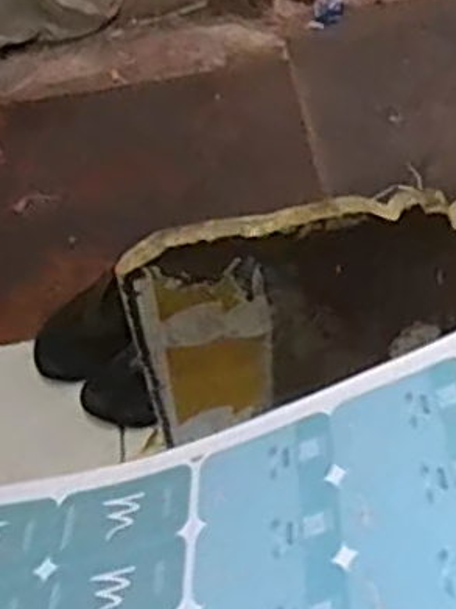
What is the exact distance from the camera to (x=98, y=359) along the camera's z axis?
1141 millimetres

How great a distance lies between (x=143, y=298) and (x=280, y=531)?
23.0cm

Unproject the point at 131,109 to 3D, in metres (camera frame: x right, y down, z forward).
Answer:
(-0.162, -0.327, 1.498)

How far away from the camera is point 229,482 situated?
60.2cm

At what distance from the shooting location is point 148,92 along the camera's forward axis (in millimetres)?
1514

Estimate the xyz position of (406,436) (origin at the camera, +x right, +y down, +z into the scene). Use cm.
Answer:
(10.9, 7.9, 54.9)

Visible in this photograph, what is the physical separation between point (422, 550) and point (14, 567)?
0.273 m

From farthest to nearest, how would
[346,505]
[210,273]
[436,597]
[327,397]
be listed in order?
1. [210,273]
2. [327,397]
3. [346,505]
4. [436,597]

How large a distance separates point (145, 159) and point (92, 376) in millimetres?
423

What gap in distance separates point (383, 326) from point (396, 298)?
3.4cm

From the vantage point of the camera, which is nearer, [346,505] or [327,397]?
[346,505]

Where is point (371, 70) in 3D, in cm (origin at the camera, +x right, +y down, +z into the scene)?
(24.4, -39.9, 148.3)

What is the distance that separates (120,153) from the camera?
4.699 ft

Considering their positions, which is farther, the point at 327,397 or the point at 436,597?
the point at 327,397

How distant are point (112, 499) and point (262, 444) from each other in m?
0.108

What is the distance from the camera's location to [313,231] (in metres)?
0.682

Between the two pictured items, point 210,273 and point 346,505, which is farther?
point 210,273

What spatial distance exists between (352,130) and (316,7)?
14.05 inches

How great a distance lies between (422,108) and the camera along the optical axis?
1.408m

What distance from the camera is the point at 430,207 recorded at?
2.242 feet

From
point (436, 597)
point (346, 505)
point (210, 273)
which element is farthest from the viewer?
point (210, 273)

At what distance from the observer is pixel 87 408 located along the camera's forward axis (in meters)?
1.106

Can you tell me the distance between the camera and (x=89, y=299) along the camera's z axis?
1.212 meters
